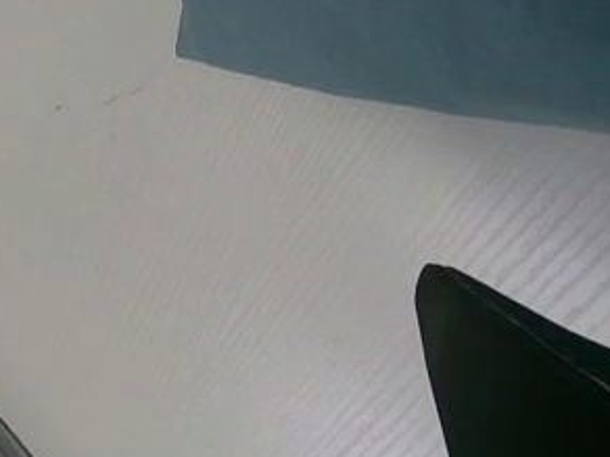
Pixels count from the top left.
Could you estimate how far the surface at x=377, y=167 is from the camera? Roughly is fine.
Measured from the camera, the surface at x=377, y=167 is 31 centimetres away.

Quick check: how far is the surface at x=370, y=234 from the surface at x=377, y=167? Roughly is fine.
The actual distance between the surface at x=370, y=234 and the surface at x=377, y=167 is close to 3 centimetres.

How far apart are the surface at x=481, y=299 and the surface at x=220, y=416 in real space, point to point? Roughly is fine.
The direct distance between the surface at x=481, y=299 and the surface at x=220, y=416 works out to 27 centimetres.

Tell me how far into the scene the surface at x=220, y=416 sits, measured from the camera. Roughly is fine.
The picture puts the surface at x=220, y=416 at a depth of 38 centimetres.

At what distance from the camera does the surface at x=481, y=299 appear? Roughly is fine.
From the lens, the surface at x=481, y=299 is about 13 centimetres away.

